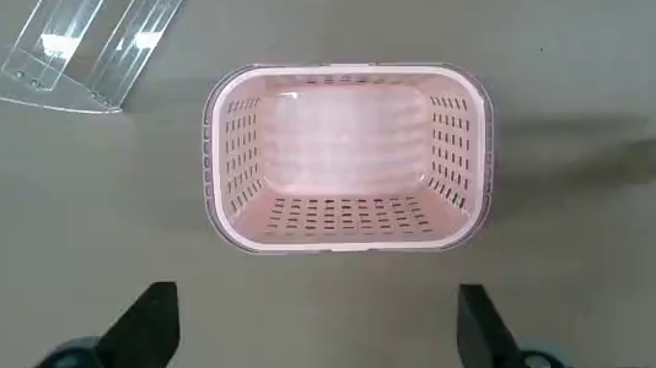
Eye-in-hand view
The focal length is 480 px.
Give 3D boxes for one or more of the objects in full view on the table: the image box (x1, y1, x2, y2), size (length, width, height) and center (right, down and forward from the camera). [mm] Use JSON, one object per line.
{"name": "pink plastic basket", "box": [204, 65, 493, 253], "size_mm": [292, 196, 176], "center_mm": [20, -42, 579]}

